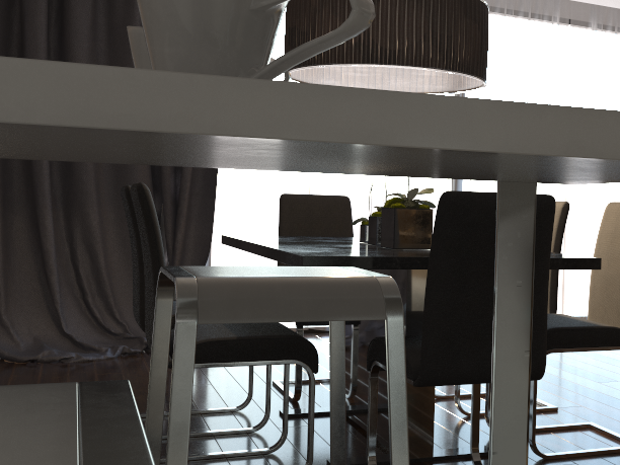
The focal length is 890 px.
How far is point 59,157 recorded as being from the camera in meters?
1.10

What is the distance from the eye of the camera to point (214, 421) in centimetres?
383

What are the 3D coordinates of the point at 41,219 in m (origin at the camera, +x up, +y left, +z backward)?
(0.08, 1.51, -5.46)

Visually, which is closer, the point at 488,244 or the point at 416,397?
the point at 488,244

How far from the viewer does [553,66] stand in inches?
274

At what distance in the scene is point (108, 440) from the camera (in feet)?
1.46

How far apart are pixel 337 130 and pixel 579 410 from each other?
3636 millimetres

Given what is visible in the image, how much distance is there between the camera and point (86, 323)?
5.61 meters

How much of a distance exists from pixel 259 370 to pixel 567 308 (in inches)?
124

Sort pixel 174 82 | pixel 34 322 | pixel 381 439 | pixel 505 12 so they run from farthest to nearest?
pixel 505 12 > pixel 34 322 > pixel 381 439 > pixel 174 82

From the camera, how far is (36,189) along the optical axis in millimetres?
5469

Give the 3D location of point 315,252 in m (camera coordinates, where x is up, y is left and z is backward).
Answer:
(-0.06, -0.02, -2.89)

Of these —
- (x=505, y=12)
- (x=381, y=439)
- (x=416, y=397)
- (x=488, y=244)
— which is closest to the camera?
(x=488, y=244)

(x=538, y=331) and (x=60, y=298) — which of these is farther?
(x=60, y=298)

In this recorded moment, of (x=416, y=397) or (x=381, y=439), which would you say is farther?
(x=381, y=439)

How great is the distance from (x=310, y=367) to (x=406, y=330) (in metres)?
0.40

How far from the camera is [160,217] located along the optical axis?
19.7 ft

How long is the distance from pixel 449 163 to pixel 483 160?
83 mm

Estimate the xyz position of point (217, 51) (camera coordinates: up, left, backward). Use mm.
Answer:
(147, 73, -750)

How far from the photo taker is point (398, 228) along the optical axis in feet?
10.5

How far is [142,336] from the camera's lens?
5768 mm

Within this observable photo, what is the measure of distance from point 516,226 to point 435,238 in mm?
1131

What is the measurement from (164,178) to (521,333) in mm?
4661
